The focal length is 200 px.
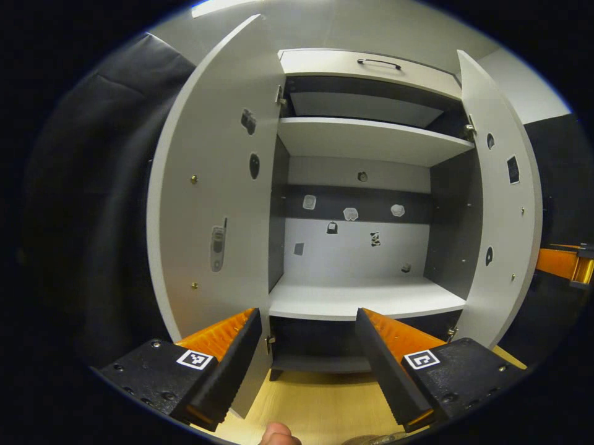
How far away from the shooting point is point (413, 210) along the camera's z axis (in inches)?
21.99

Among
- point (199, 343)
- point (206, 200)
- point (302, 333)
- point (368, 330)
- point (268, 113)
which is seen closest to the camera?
point (199, 343)

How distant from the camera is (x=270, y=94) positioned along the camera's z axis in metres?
0.276

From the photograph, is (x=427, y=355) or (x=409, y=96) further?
(x=409, y=96)

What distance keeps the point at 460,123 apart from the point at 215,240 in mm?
602

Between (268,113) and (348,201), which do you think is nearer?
(268,113)

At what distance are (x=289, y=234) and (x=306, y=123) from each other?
0.393 metres

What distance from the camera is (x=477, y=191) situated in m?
0.302

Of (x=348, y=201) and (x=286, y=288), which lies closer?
(x=286, y=288)

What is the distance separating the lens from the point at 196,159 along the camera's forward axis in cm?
13.5

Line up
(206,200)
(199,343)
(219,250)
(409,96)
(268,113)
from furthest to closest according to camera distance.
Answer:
(409,96) > (268,113) > (219,250) > (206,200) > (199,343)

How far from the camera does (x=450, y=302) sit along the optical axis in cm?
32.0

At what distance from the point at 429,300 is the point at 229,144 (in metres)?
0.516

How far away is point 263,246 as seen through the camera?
0.321 metres

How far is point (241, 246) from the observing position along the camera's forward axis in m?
0.236

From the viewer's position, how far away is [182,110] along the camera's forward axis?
102mm

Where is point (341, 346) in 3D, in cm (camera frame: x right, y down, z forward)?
(11.2, 37.0, 41.5)

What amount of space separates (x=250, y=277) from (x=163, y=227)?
180mm

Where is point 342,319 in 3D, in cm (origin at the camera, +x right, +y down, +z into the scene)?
(8.4, 21.0, 33.0)

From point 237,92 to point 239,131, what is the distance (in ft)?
0.185

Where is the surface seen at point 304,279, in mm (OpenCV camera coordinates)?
(22, 196, 580)

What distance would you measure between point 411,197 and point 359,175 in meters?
0.188

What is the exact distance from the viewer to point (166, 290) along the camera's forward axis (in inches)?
4.17
